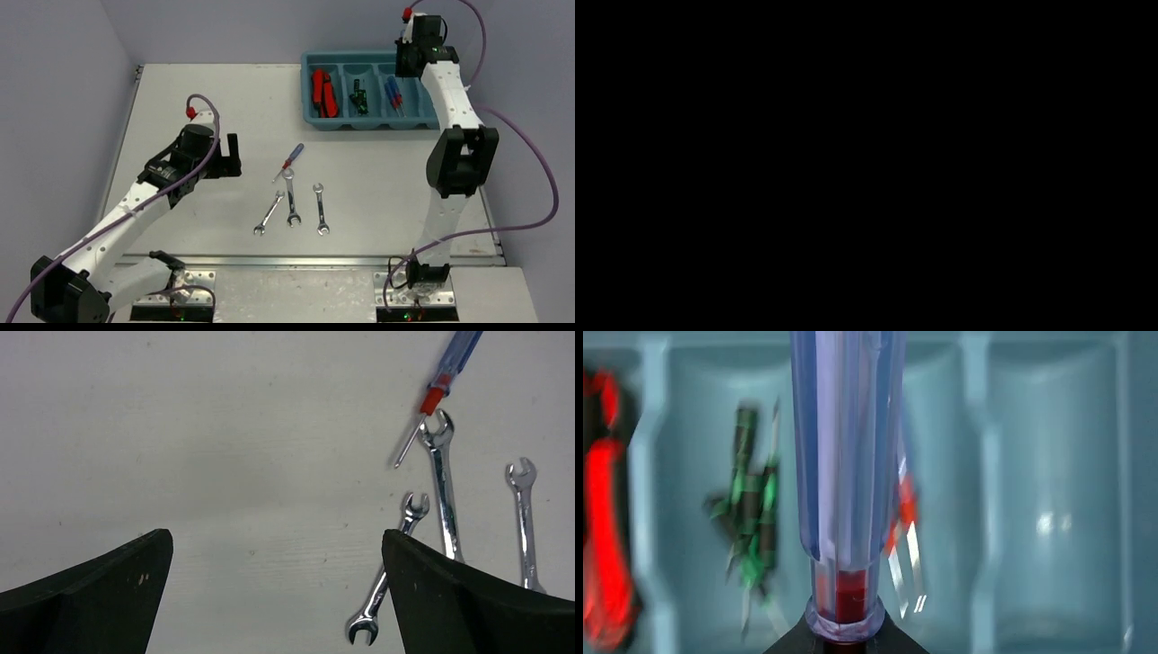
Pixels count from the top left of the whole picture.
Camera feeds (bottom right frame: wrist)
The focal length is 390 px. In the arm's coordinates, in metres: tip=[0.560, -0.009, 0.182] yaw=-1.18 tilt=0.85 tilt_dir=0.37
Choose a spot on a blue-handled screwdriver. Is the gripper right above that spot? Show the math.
Blue-handled screwdriver: pixel (845, 450)
Spot straight below the gripper: (842, 602)
Offset right in the image ≈ 0.000 m
Offset up in the image ≈ 0.041 m
Image right, in the arm's axes = (cos(yaw), sin(yaw)) = (cos(-1.18), sin(-1.18)) = (0.381, -0.925)
Image up, in the arm's axes = (-sin(yaw), cos(yaw)) = (0.925, 0.381)
Move = offset right × image right + offset up × image up = 0.000 × (0.381, -0.925) + 0.041 × (0.925, 0.381) = (0.038, 0.016) m
Target = tip + move = (0.560, -0.009) + (0.038, 0.016) = (0.598, 0.007) m
Distance to move = √(0.038² + 0.016²) = 0.041 m
Lined up (within 0.02 m)? 0.041 ≥ 0.02, so no
